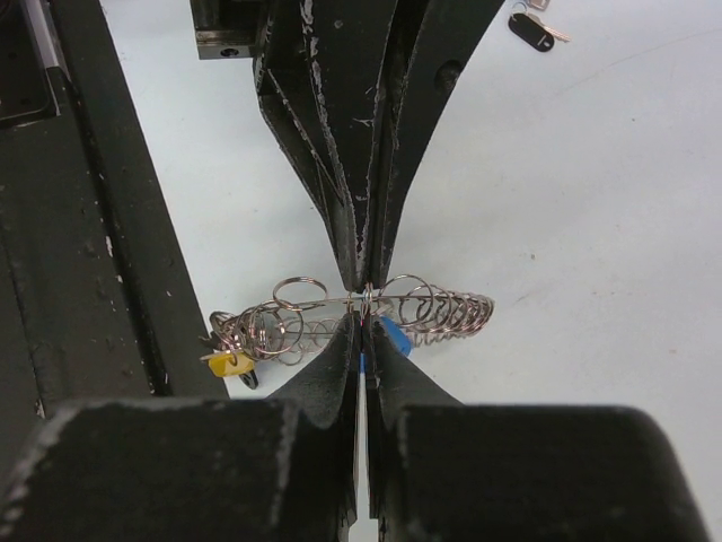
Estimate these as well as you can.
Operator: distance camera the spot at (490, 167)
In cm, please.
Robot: 36.5 cm
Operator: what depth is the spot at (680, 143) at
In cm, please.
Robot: 40.5 cm
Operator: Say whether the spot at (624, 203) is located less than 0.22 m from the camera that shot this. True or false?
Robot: false
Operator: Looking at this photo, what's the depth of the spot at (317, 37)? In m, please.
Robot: 0.097 m
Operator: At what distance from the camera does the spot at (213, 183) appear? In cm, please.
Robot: 32.5 cm
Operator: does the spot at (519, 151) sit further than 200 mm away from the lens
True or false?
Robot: true
